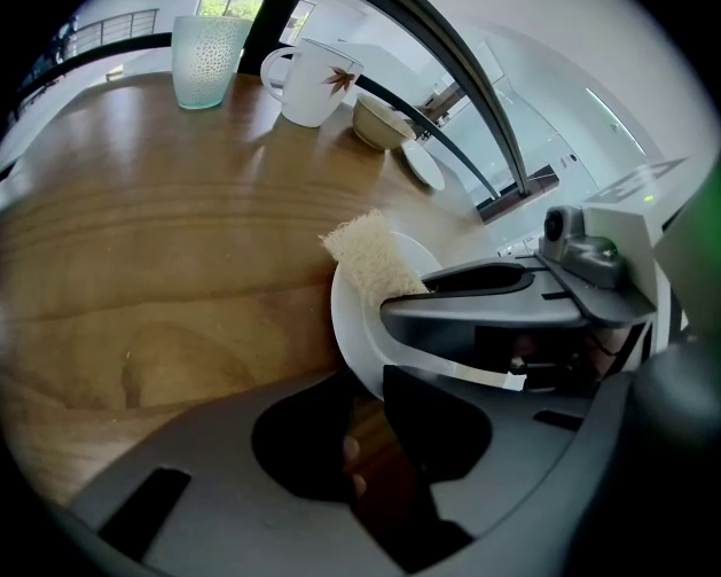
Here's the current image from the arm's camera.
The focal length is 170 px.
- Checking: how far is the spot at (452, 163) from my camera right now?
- 2637mm
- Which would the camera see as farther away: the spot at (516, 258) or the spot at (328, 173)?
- The spot at (328, 173)
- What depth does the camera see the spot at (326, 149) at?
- 165mm
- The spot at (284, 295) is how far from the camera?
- 102mm
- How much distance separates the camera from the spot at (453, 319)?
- 68mm
